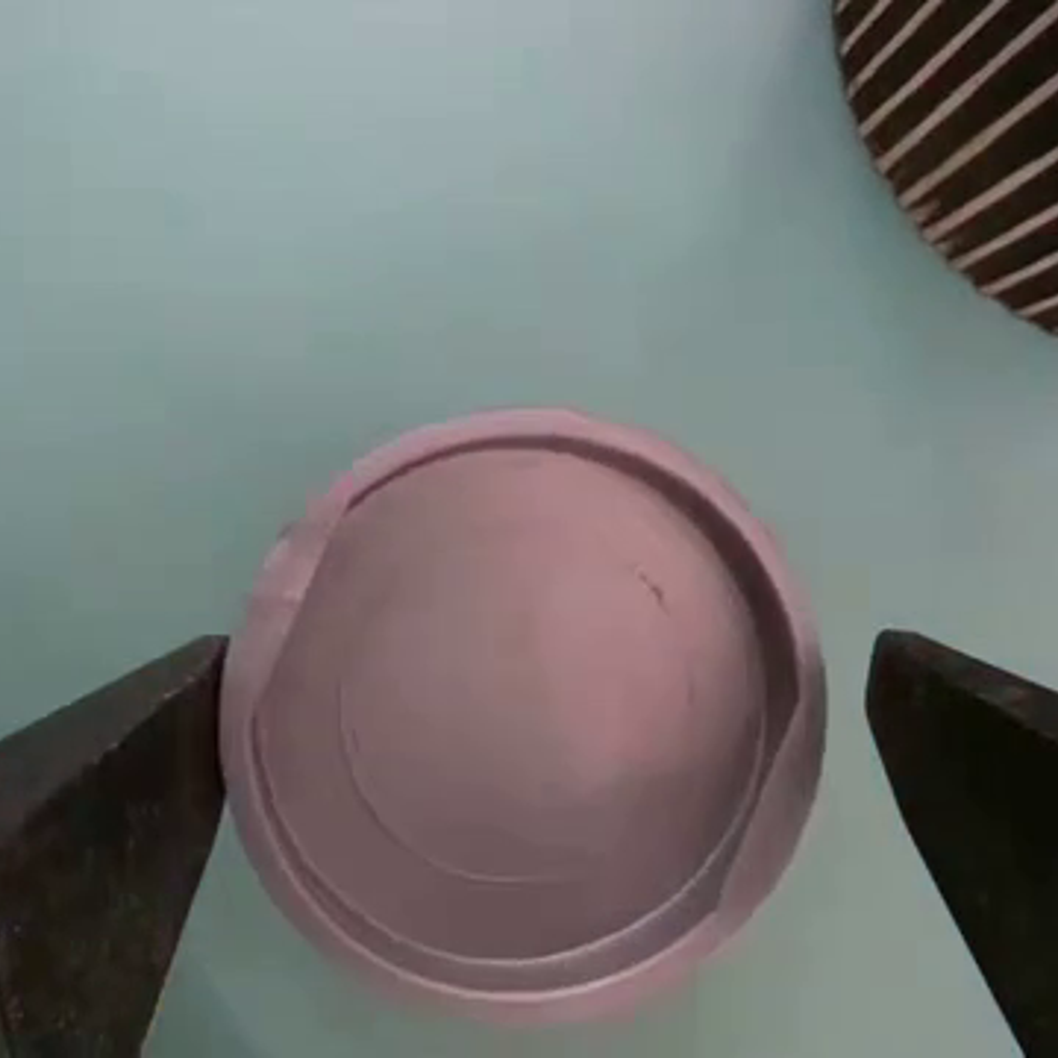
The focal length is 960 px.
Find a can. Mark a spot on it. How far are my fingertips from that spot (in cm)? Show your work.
Where the fingertips would meet: pixel (585, 690), depth ≈ 10.9 cm
Can: pixel (524, 706), depth ≈ 10.6 cm
Ahead = object depth - fingertip depth = 10.6 - 10.9 = -0.3 cm
Right of the fingertips ≈ -0.7 cm
Down from the fingertips ≈ 0.1 cm
Distance = √(ahead² + right² + down²) = √((-0.3)² + (-0.7)² + 0.1²) = 0.8 cm
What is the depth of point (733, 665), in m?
0.107
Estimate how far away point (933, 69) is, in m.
0.150
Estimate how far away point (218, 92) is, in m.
0.172
